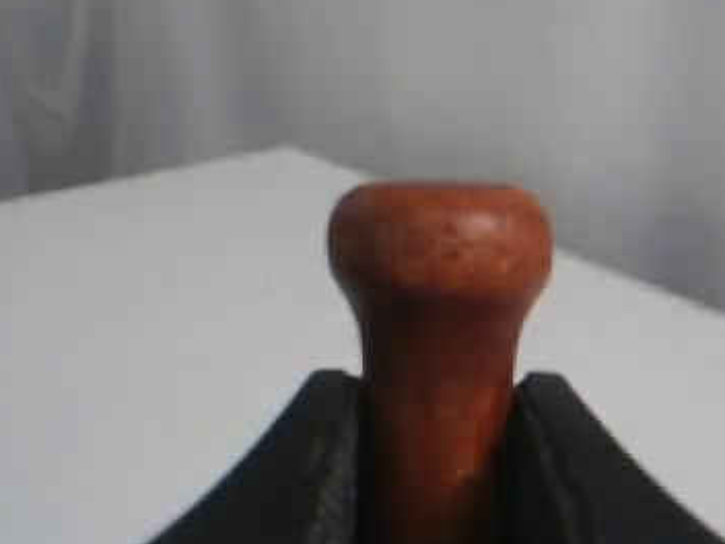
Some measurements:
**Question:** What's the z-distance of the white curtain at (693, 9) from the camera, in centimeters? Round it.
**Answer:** roughly 68cm

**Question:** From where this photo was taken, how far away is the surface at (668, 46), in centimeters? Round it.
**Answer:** roughly 70cm

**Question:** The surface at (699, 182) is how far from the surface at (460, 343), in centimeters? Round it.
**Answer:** roughly 65cm

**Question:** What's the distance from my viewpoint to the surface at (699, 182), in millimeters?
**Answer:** roughly 713mm

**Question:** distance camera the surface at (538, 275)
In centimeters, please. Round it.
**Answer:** roughly 11cm

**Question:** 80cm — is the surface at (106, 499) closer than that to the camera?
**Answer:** yes

